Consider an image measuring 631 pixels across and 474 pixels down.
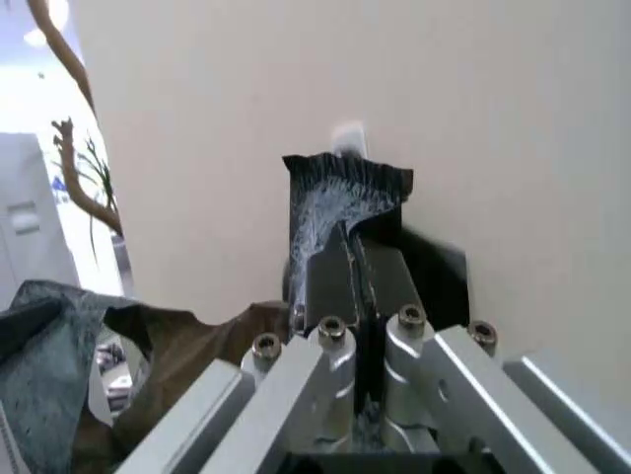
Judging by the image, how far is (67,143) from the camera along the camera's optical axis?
108.1 centimetres

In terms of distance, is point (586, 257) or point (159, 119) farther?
point (159, 119)

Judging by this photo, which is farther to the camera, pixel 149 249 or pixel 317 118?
pixel 149 249

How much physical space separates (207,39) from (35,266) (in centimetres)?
102.2

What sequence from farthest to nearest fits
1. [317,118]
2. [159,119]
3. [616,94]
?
1. [159,119]
2. [317,118]
3. [616,94]

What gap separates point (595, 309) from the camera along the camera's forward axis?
36.4cm

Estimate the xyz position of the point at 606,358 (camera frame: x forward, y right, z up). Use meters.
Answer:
(0.366, 0.336, -0.103)

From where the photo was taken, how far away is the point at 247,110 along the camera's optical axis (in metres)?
0.523

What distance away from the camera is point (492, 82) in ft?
1.219

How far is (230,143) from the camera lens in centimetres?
55.0

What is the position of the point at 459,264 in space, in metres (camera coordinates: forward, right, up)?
(0.408, 0.186, -0.024)

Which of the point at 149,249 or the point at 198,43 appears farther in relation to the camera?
the point at 149,249

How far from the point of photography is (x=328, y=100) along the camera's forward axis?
1.516 ft

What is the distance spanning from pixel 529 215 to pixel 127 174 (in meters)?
0.731

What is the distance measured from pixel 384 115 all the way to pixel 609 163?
0.810 ft

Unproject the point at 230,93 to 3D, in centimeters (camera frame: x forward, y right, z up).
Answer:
(53.3, -13.8, 18.1)

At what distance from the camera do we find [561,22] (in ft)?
1.096

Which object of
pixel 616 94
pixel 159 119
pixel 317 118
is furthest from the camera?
pixel 159 119

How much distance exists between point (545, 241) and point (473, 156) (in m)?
0.110

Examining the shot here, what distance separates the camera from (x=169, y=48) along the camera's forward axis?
1.888ft

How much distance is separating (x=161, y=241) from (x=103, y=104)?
0.254 m

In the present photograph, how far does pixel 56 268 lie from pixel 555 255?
1.452 meters

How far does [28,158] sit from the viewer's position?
1101 millimetres
